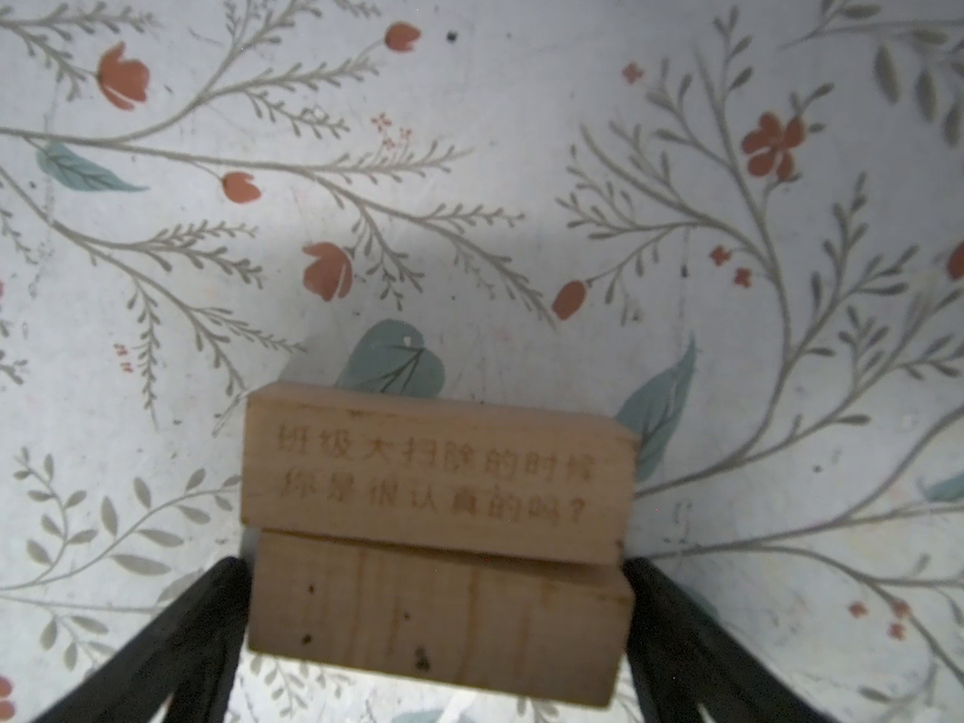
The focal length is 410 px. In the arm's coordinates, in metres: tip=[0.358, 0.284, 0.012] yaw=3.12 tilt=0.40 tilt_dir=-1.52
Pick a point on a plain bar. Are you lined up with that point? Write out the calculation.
Plain bar: pixel (436, 613)
Spot straight below the gripper: (431, 581)
Gap right in the picture ≈ 0.001 m
Gap up in the picture ≈ 0.002 m
Picture right, in the arm's axes = (cos(yaw), sin(yaw)) = (cos(3.12), sin(3.12)) = (-1.000, 0.022)
Picture up, in the arm's axes = (-sin(yaw), cos(yaw)) = (-0.022, -1.000)
Move = gap right · picture right + gap up · picture up = 0.001 · (-1.000, 0.022) + 0.002 · (-0.022, -1.000) = (-0.001, -0.002) m
New position = tip + move = (0.358, 0.284) + (-0.001, -0.002) = (0.357, 0.282) m
Length of the move = √((-0.001)² + (-0.002)²) = 0.002 m
Lined up (within 0.02 m)? 0.002 < 0.02, so yes
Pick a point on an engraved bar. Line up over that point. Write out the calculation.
Engraved bar: pixel (436, 477)
Spot straight below the gripper: (431, 581)
Gap right in the picture ≈ 0.000 m
Gap up in the picture ≈ 0.028 m
Picture right, in the arm's axes = (cos(yaw), sin(yaw)) = (cos(3.12), sin(3.12)) = (-1.000, 0.022)
Picture up, in the arm's axes = (-sin(yaw), cos(yaw)) = (-0.022, -1.000)
Move = gap right · picture right + gap up · picture up = 0.000 · (-1.000, 0.022) + 0.028 · (-0.022, -1.000) = (-0.001, -0.028) m
New position = tip + move = (0.358, 0.284) + (-0.001, -0.028) = (0.357, 0.256) m
Length of the move = √((-0.001)² + (-0.028)²) = 0.028 m
Lined up to begin with (within 0.02 m)? 0.028 ≥ 0.02, so no
